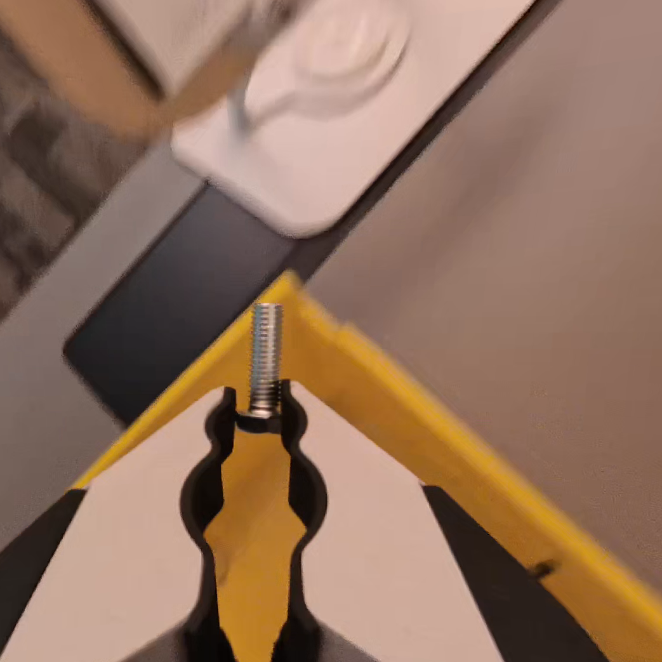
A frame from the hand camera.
What is the depth value of the point at (x=365, y=419)? Report lengths in inches.
Answer:
The depth is 10.4 in.
What is the depth value of the grey tabletop at pixel (x=641, y=287)? Report lengths in inches.
Answer:
The depth is 11.4 in.
What is the depth value of the bolt at pixel (x=264, y=364)? Report lengths in inches.
Answer:
The depth is 5.6 in.
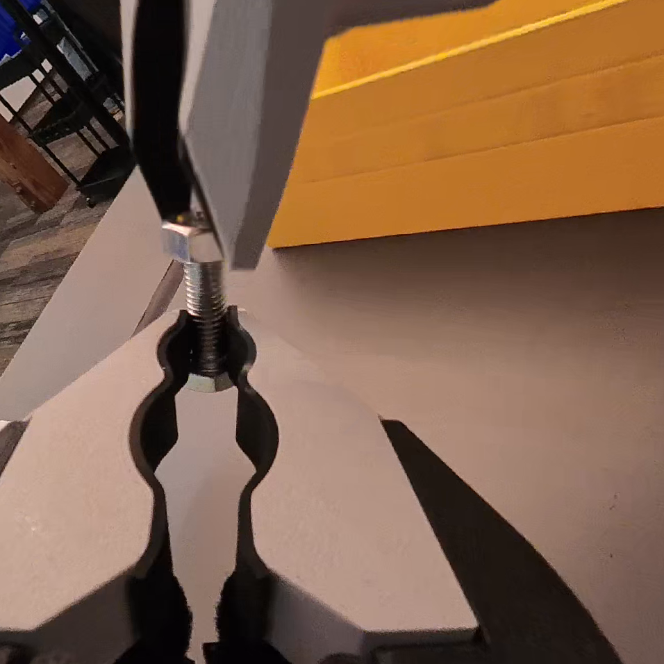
What is the depth value of the bolt at pixel (x=203, y=301)? Report lengths in inches.
Answer:
The depth is 4.9 in.
What is the depth value of the point at (x=45, y=371)? Report lengths in inches.
Answer:
The depth is 16.5 in.
What is the depth value of the point at (x=271, y=258)? Report lengths in inches.
Answer:
The depth is 15.1 in.
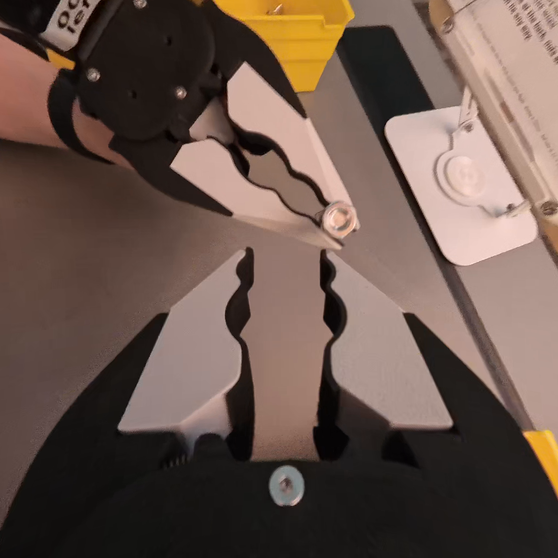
What is the depth value of the grey table at pixel (x=50, y=267)? Report lengths in inches.
Answer:
The depth is 11.4 in.
What is the depth value of the point at (x=192, y=79)? Report lengths in inches.
Answer:
The depth is 5.8 in.
What is the depth value of the point at (x=305, y=68)? Report lengths in inches.
Answer:
The depth is 13.9 in.
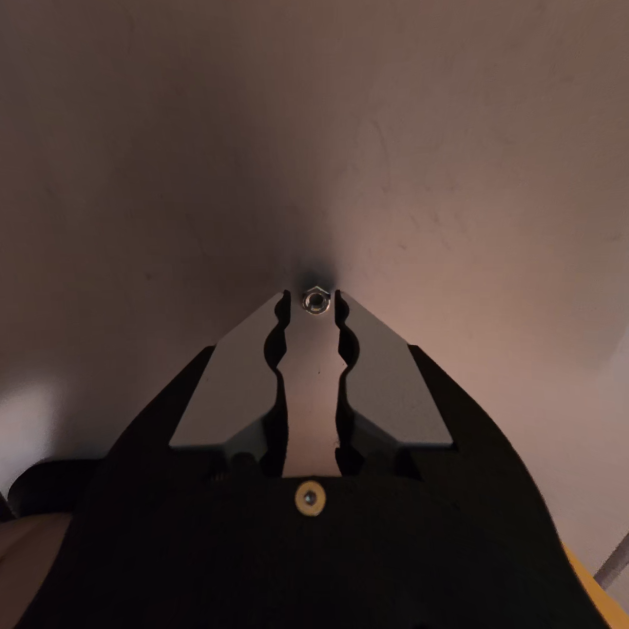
What is the depth value of the table at pixel (x=442, y=170)? Report lengths in inches.
Answer:
The depth is 5.3 in.
What is the depth value of the nut at pixel (x=315, y=302)? Report lengths in inches.
Answer:
The depth is 6.1 in.
What is the depth value of the point at (x=218, y=96)? Report lengths in inches.
Answer:
The depth is 4.9 in.
